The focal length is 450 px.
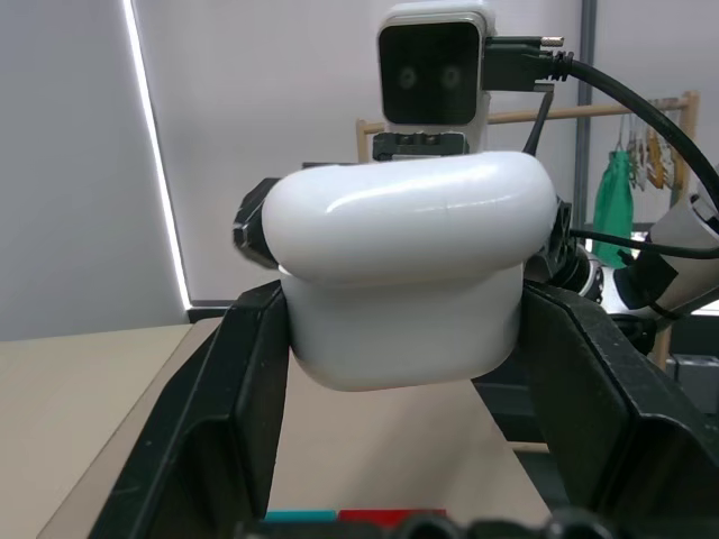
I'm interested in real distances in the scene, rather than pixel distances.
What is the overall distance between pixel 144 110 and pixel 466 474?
1.247 m

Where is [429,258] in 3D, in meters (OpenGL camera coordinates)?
(0.012, 0.002, -0.077)

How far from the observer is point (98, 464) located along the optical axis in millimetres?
401

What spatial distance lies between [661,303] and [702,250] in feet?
0.183

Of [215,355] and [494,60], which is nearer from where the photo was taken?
[215,355]

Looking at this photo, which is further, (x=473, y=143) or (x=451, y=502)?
(x=451, y=502)

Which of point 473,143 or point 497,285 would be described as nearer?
point 497,285

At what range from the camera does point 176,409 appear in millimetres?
61

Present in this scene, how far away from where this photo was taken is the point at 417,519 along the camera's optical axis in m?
0.050

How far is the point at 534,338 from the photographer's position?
3.47 inches

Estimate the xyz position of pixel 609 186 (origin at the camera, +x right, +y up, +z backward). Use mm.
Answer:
(579, 197, -1017)

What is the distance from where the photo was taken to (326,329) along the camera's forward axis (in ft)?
0.296

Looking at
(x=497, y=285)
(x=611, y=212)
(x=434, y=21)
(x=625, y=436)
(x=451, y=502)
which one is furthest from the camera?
(x=611, y=212)

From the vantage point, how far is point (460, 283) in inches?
3.46

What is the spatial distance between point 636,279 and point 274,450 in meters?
0.326

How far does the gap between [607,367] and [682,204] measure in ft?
0.977

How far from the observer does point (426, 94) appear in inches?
6.64

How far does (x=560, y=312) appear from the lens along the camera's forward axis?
0.256 ft

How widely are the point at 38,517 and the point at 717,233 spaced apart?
1.744 feet

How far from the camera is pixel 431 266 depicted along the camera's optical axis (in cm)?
7.8

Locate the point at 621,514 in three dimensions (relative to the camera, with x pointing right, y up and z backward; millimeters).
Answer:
(39, -37, -65)

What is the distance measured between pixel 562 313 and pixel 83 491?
1.424ft

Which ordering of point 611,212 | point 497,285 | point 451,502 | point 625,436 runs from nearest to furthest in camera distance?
1. point 625,436
2. point 497,285
3. point 451,502
4. point 611,212
